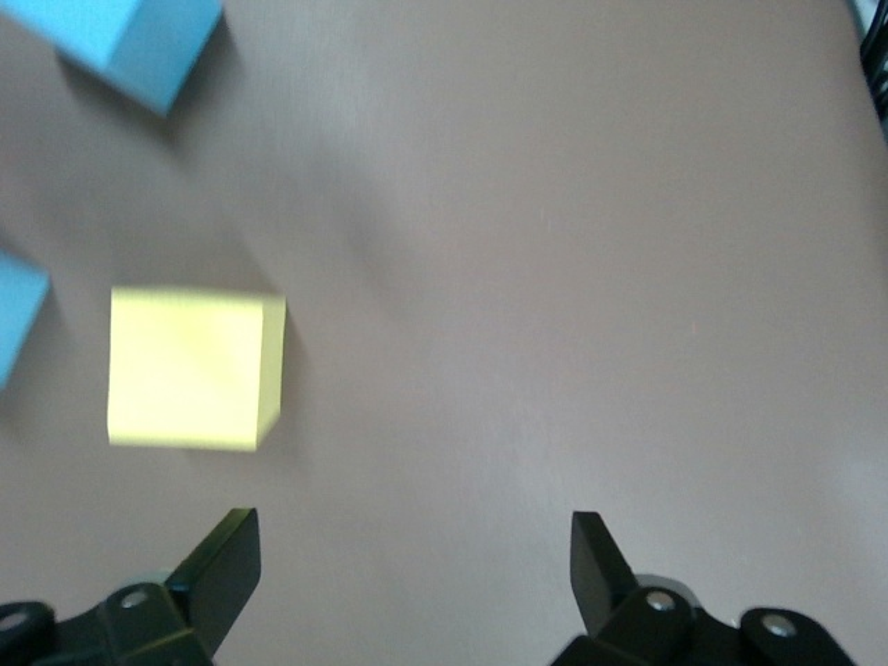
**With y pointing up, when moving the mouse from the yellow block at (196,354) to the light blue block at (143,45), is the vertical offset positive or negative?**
positive

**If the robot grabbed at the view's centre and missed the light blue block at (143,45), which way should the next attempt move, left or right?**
left

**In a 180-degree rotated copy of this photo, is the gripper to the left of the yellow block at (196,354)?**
yes

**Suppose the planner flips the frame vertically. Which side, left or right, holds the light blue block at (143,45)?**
left

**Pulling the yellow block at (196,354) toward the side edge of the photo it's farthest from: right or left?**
right

